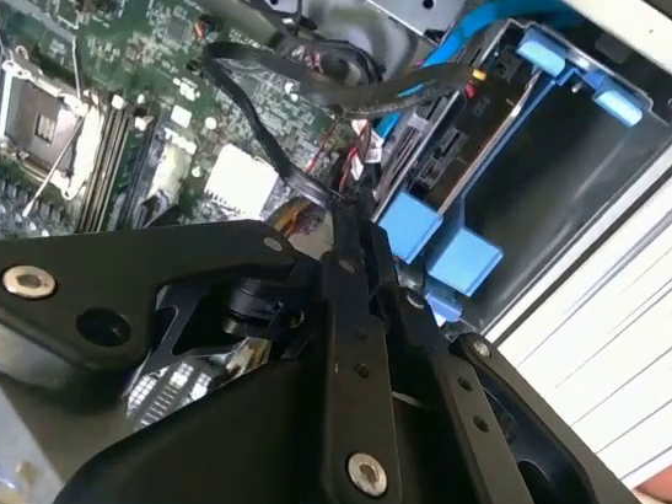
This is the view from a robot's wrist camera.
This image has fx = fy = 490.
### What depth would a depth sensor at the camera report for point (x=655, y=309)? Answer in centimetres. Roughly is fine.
Approx. 36 centimeters

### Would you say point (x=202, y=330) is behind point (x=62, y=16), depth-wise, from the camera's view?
No

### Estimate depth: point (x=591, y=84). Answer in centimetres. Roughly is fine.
Approx. 18 centimeters

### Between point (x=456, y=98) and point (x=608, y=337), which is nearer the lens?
Point (x=456, y=98)

